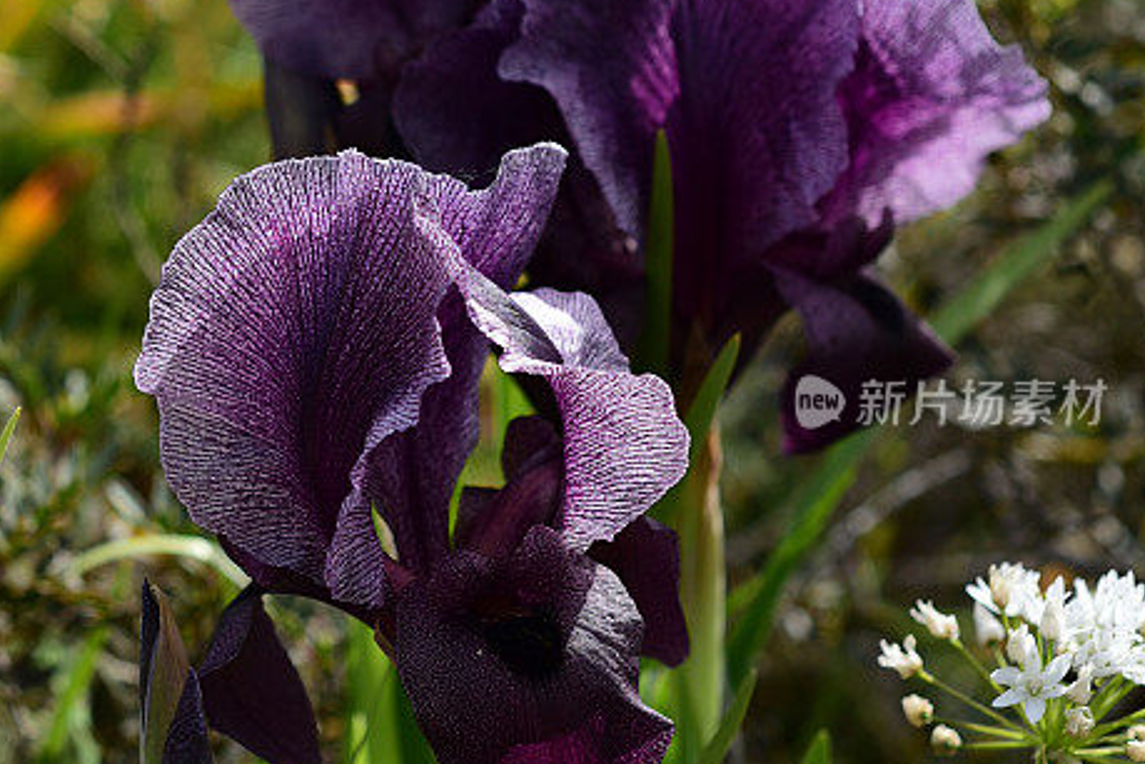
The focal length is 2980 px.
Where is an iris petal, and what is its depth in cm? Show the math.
Position in the image: (325, 350)
Edges: (235, 545), (415, 171)
Size in the image = sqrt((415 - 235)^2 + (545 - 171)^2) = 415 px
Physical size ≈ 5.0 cm
Depth = focal length * physical size / size in the image = 2980 * 5.0 / 415 = 35.9 cm
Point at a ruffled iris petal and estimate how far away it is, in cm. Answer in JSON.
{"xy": [704, 61], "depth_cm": 41.4}
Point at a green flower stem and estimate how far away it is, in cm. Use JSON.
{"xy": [692, 740], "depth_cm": 44.5}
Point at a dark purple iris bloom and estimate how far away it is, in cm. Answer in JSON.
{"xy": [385, 445], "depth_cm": 36.6}
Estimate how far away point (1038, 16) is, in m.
0.592
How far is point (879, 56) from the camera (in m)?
0.419
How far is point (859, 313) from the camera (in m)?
0.429
